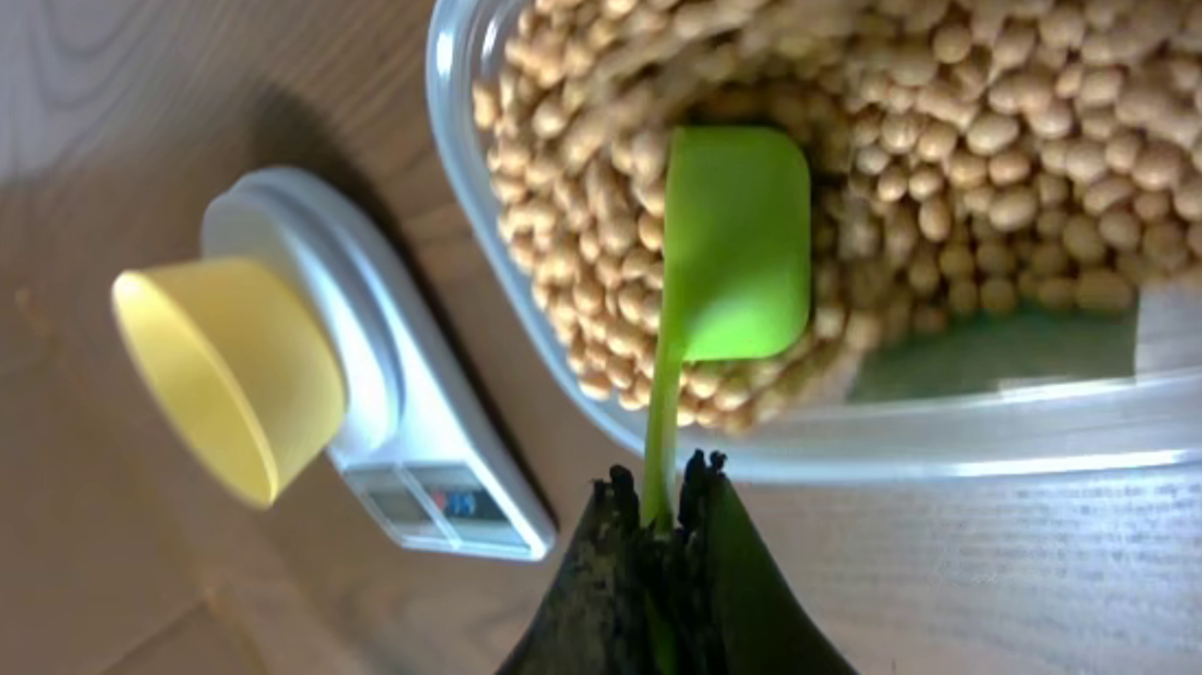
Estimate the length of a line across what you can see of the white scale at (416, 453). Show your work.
Real size ≈ 21.9 cm
Edge pixels: (250, 175), (486, 555)
Apparent size = sqrt((486 - 250)^2 + (555 - 175)^2) = 447 px
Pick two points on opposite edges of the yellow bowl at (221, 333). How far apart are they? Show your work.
Real size ≈ 10.0 cm
Edge pixels: (173, 266), (305, 465)
Apparent size = sqrt((305 - 173)^2 + (465 - 266)^2) = 239 px
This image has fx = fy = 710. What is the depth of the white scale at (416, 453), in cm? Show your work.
Distance from the camera = focal length * real size / apparent size = 710 * 21.9 / 447 = 34.8 cm
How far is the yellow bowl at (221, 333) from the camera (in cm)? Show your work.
Distance from the camera = focal length * real size / apparent size = 710 * 10.0 / 239 = 29.7 cm
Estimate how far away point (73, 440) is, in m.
0.891
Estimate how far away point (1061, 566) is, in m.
0.193
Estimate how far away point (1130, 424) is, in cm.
9.8
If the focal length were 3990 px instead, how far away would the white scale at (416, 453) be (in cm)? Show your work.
Distance from the camera = focal length * real size / apparent size = 3990 * 21.9 / 447 = 195.5 cm
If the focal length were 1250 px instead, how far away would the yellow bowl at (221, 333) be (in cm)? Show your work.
Distance from the camera = focal length * real size / apparent size = 1250 * 10.0 / 239 = 52.3 cm
